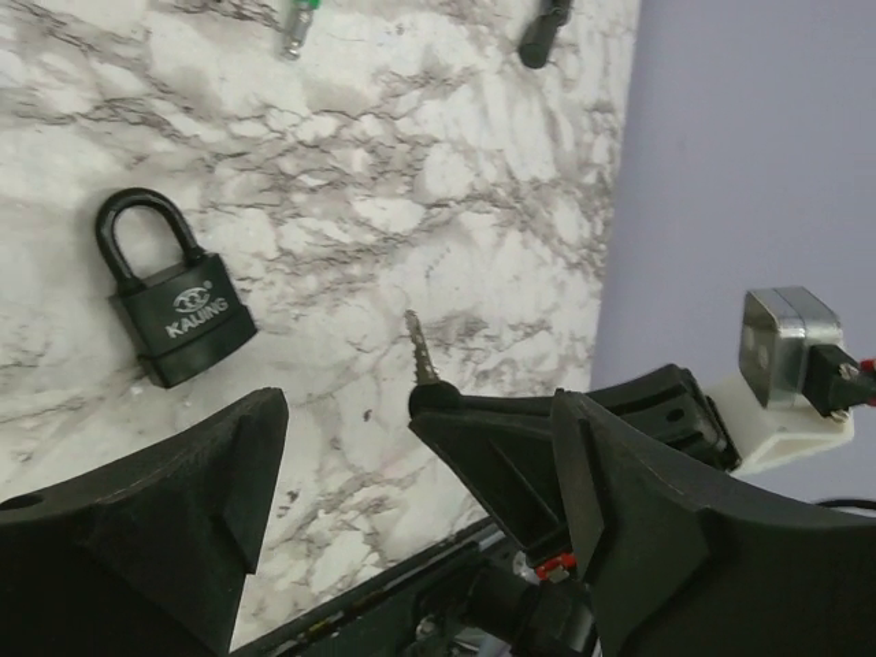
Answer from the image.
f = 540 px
### The black padlock: how wide?
A. 520 millimetres B. 238 millimetres C. 109 millimetres D. 50 millimetres
D. 50 millimetres

### What would a ruler say the black padlock is, lengthwise?
A. 87 millimetres B. 48 millimetres
A. 87 millimetres

